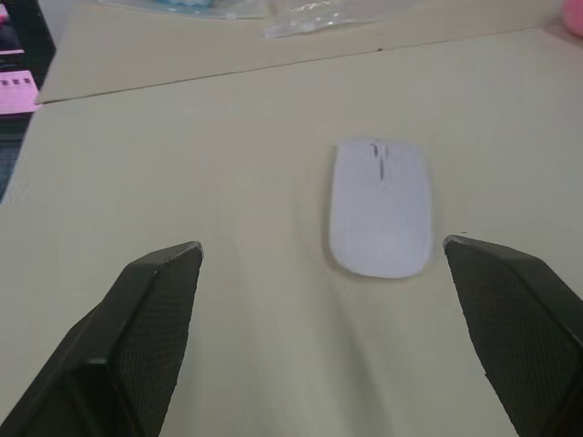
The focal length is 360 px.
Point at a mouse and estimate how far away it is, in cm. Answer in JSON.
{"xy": [380, 208], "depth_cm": 20.1}
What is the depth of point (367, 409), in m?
0.140
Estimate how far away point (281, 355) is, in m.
0.156
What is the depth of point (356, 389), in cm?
14.5
